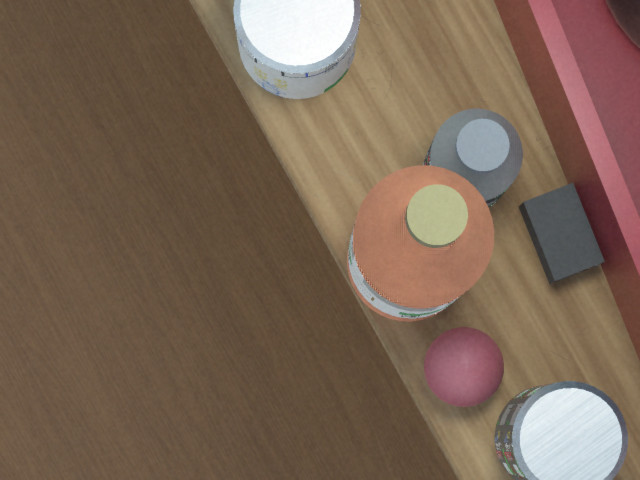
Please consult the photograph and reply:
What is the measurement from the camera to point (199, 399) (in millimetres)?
2132

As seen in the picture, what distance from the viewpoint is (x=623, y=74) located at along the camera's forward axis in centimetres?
139.8

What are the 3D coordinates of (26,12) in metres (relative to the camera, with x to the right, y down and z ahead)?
(-0.285, -0.221, 2.162)

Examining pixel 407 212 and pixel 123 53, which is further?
pixel 123 53

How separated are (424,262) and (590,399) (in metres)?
0.164

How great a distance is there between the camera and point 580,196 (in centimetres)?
136.6

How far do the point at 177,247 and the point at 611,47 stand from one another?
822 millimetres

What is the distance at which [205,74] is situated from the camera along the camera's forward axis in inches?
85.00

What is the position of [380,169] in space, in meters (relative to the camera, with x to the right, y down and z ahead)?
(0.038, -0.044, 1.394)

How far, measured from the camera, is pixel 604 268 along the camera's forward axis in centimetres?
138.1

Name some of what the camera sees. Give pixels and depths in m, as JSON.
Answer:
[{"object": "bottle", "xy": [419, 242], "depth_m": 1.102}, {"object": "block", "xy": [561, 233], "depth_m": 1.361}]

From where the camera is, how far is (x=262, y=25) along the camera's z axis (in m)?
1.290

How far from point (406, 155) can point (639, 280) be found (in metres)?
0.192

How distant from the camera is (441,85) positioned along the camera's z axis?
139.9 cm

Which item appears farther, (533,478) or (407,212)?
(533,478)

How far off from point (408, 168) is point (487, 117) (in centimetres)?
10.3

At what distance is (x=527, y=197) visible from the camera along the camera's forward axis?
1.394 meters

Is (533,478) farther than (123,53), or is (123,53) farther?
(123,53)
